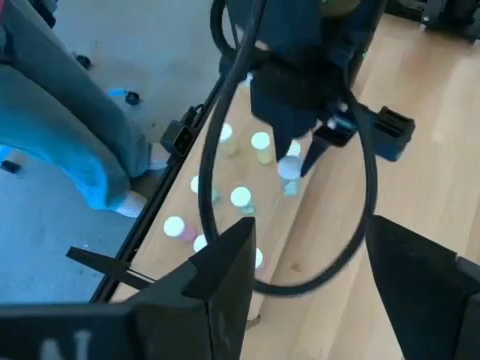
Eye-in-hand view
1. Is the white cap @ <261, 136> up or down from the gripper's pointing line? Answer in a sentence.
In the gripper's own frame, pointing straight at the white cap @ <261, 136> requires the gripper to move down.
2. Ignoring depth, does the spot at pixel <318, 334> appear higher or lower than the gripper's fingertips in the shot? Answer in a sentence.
In the shot, the spot at pixel <318, 334> appears lower than the gripper's fingertips.
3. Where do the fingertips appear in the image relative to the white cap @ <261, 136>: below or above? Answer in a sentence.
In the image, the fingertips are below the white cap @ <261, 136>.
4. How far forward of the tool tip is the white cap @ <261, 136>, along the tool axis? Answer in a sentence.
The fingertips would draw level with the white cap @ <261, 136> after a forward move of 355 millimeters.
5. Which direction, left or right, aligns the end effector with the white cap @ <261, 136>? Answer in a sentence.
Horizontally, the white cap @ <261, 136> is offset from the gripper to the left.
